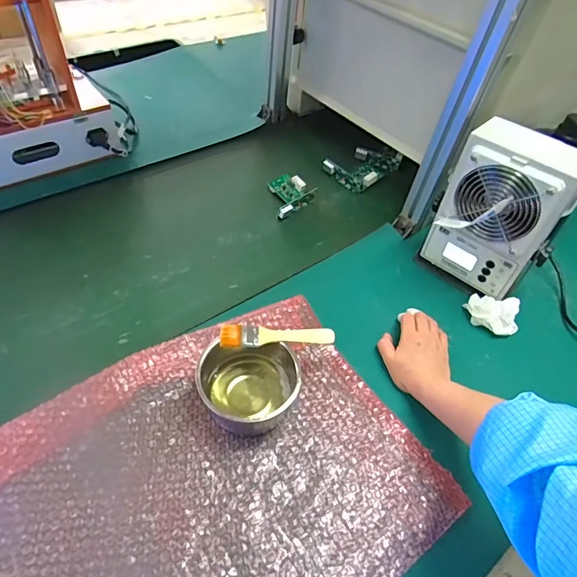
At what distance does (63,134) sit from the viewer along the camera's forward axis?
0.78 m

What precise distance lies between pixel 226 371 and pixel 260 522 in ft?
0.61

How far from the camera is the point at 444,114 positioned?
65.5 cm

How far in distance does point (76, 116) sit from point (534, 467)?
0.86 meters

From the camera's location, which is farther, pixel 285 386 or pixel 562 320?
pixel 562 320

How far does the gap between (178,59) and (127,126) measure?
0.42 metres

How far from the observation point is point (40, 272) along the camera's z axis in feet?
2.15

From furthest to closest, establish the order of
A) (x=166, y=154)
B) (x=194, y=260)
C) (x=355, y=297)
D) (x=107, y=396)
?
1. (x=166, y=154)
2. (x=355, y=297)
3. (x=194, y=260)
4. (x=107, y=396)

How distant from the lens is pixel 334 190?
90.1 cm

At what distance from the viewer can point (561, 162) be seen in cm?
57.2

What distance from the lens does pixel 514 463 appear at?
324 mm

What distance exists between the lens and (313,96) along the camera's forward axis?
0.98 metres

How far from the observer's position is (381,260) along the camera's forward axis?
789mm

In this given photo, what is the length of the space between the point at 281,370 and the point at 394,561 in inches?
9.74

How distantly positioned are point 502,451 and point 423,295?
0.43m

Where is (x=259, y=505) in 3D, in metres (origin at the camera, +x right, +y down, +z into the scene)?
(-0.033, 0.244, 0.475)

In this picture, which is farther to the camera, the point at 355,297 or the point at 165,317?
the point at 355,297

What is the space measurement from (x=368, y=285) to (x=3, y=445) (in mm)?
602

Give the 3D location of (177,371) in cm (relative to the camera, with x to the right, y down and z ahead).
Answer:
(-14.8, 11.1, 56.5)

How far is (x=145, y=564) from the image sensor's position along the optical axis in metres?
0.43

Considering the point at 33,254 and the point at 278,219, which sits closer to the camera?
the point at 33,254

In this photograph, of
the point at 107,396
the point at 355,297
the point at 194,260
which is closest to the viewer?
the point at 107,396

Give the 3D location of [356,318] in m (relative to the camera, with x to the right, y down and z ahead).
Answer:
(0.129, 0.058, 0.809)
